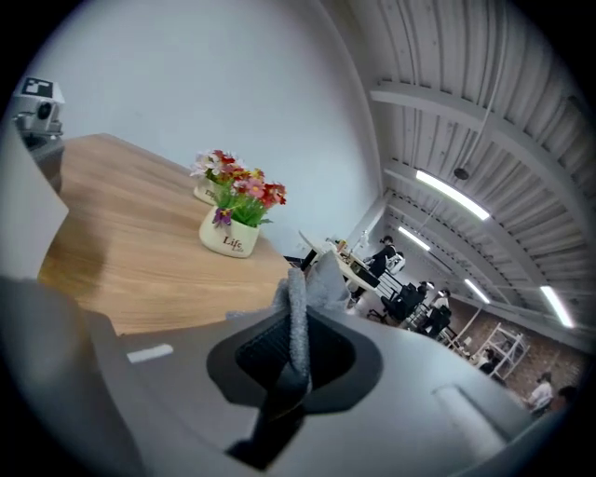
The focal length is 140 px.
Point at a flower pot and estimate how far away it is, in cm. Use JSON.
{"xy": [235, 238], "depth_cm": 27.0}
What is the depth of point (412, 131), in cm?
154.3
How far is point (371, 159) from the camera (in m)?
2.346
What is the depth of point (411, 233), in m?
4.303
